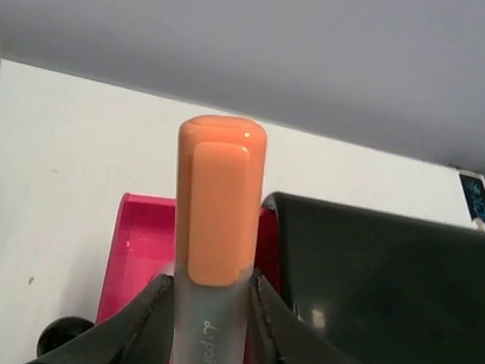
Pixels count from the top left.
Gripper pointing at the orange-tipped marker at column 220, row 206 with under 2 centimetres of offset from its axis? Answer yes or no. no
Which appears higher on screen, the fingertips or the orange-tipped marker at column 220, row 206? the orange-tipped marker at column 220, row 206
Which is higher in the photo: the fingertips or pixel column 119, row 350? the fingertips
